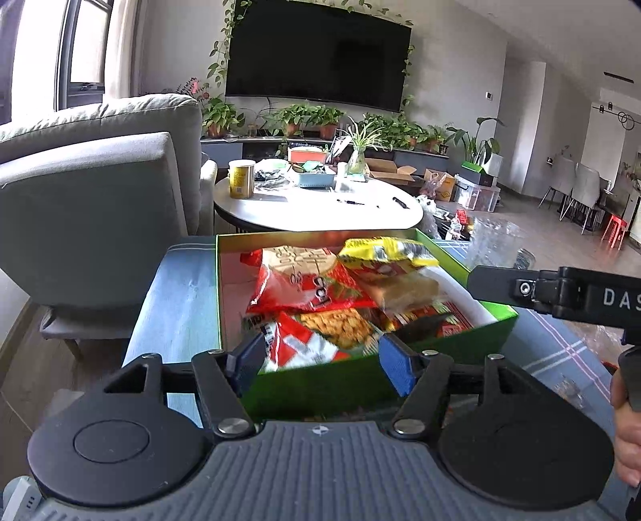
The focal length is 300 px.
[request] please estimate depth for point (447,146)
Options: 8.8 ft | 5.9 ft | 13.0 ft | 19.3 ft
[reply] 8.8 ft
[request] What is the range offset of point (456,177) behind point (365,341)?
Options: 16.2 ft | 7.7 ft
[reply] 7.7 ft
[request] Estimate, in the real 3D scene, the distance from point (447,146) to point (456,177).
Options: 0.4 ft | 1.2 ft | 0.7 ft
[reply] 1.2 ft
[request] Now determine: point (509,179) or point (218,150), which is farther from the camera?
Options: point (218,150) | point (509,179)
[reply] point (509,179)
